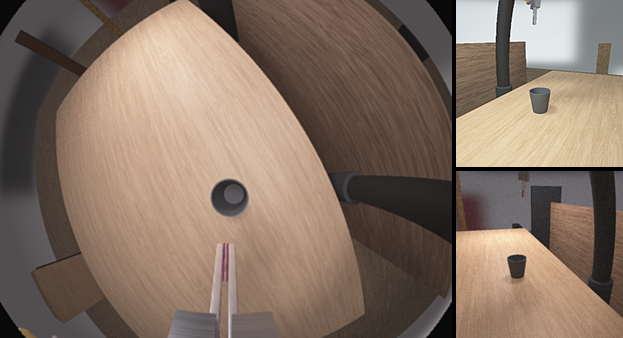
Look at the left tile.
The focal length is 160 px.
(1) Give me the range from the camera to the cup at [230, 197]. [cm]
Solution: approx. 40.1cm
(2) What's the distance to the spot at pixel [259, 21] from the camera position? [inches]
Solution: approx. 23.3in
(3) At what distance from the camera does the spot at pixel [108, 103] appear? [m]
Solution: approx. 0.507m
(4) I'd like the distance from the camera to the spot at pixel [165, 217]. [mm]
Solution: approx. 433mm
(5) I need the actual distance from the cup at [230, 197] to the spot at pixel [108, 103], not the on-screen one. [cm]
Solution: approx. 60.7cm
